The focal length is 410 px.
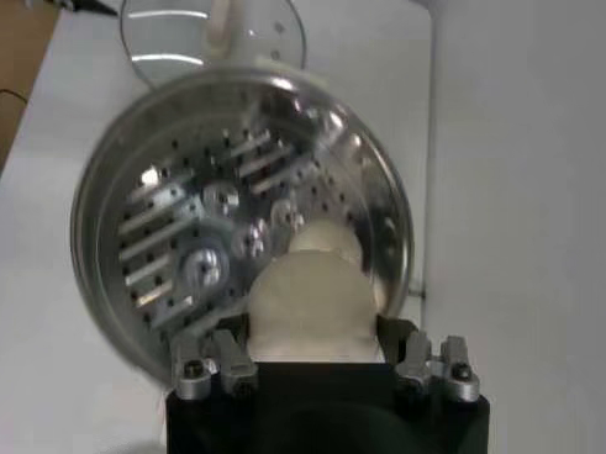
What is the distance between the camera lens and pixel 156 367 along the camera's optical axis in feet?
1.020

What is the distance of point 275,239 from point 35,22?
4.535 ft

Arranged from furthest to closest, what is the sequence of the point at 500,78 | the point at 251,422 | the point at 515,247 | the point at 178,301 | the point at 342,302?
the point at 500,78 > the point at 515,247 > the point at 178,301 > the point at 342,302 > the point at 251,422

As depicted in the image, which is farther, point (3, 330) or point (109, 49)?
point (109, 49)

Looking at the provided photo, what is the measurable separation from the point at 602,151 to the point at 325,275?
34.8cm

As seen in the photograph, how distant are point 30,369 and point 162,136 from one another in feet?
1.009

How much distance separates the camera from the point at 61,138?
53.6 cm

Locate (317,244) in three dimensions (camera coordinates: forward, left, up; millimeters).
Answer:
(394, -14, -17)

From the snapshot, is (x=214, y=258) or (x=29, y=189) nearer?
(x=214, y=258)

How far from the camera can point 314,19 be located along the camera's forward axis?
2.343ft

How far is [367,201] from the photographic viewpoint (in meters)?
0.418

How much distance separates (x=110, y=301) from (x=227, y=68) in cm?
23.7

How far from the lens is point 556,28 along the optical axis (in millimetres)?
499

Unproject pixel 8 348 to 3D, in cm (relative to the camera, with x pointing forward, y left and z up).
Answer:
(45.5, 33.7, -13.9)

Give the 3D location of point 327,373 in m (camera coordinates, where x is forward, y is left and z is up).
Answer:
(0.161, -0.010, -0.058)

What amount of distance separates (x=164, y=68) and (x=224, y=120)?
0.231 meters

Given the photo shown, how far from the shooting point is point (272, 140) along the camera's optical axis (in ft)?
1.470

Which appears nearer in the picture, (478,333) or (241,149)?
(241,149)

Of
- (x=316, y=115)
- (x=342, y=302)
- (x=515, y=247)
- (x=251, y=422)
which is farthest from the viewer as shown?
(x=515, y=247)

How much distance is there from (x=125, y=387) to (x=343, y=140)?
15.05 inches

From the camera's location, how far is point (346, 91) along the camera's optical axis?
68.7 cm

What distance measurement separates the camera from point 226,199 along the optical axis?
42.1 cm

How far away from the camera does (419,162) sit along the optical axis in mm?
690
